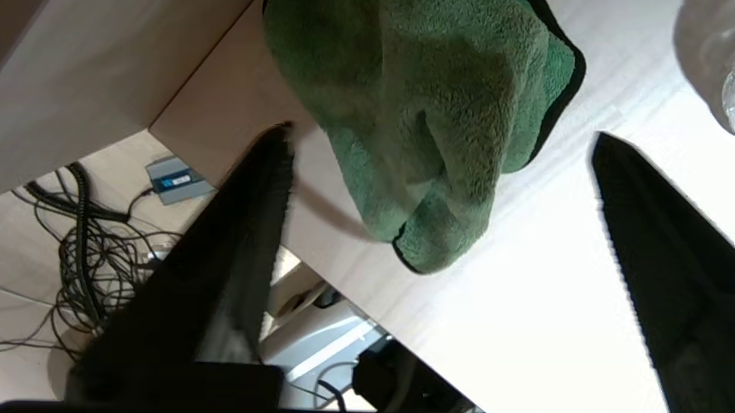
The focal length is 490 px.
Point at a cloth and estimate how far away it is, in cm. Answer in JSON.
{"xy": [421, 80], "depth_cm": 17.8}
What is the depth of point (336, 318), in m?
0.96
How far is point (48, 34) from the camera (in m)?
0.14
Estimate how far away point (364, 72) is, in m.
0.23
